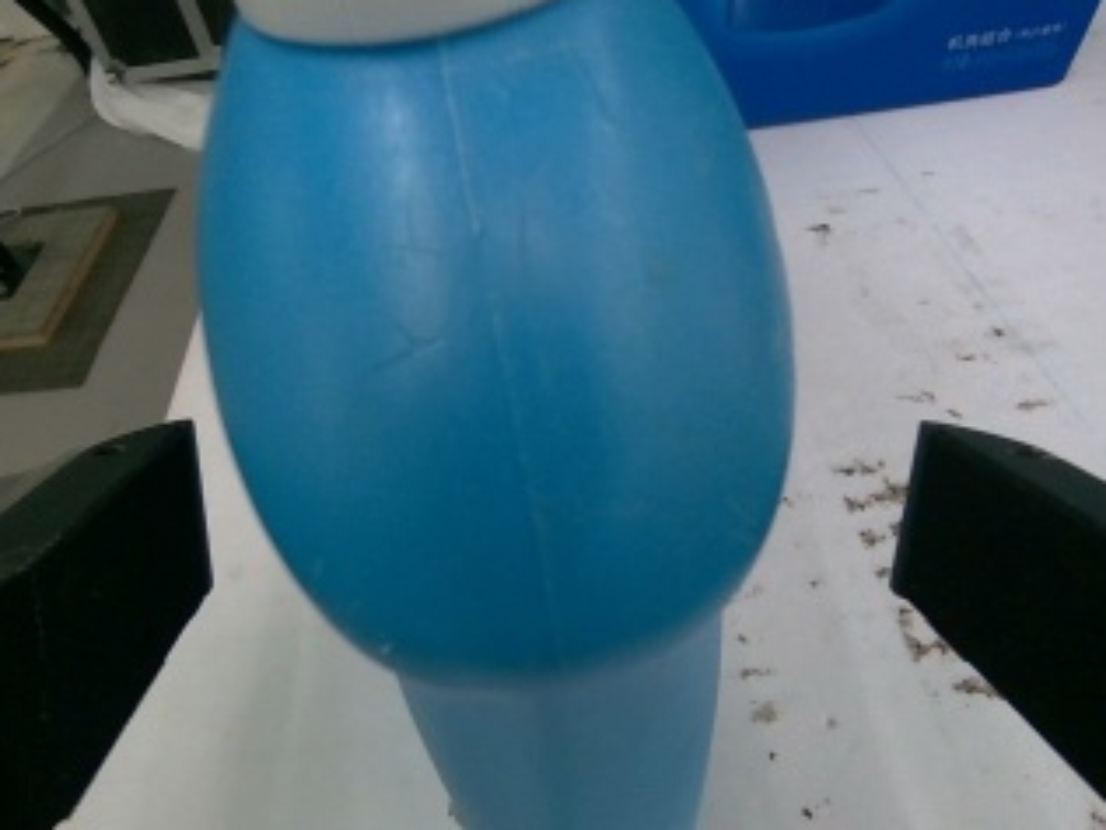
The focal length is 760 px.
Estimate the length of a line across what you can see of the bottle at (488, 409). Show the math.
Actual size ≈ 4.5 cm
Edges: (222, 409), (792, 409)
Apparent size = 792 − 222 = 570 px
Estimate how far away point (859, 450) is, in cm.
22.9
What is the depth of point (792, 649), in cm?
19.3
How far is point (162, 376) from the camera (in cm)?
128.6
